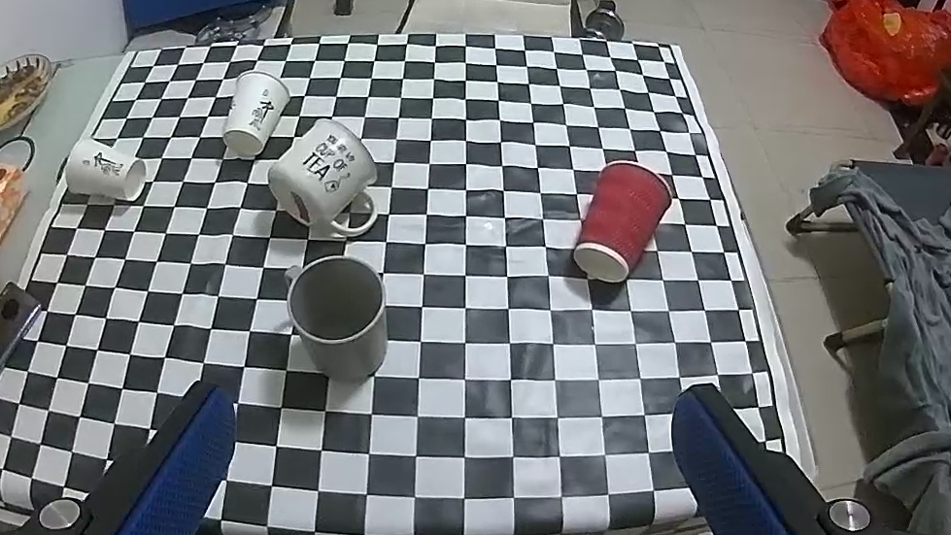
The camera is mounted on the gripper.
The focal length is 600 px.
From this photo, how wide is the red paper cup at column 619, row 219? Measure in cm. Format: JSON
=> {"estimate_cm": 8.0}
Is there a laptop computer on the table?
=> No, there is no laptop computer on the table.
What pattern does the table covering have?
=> Black and white checks
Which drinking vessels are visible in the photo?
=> The visible drinking vessels are a grey mug, a white mug with printed lettering, a red cup and two small white cups with dark markings.
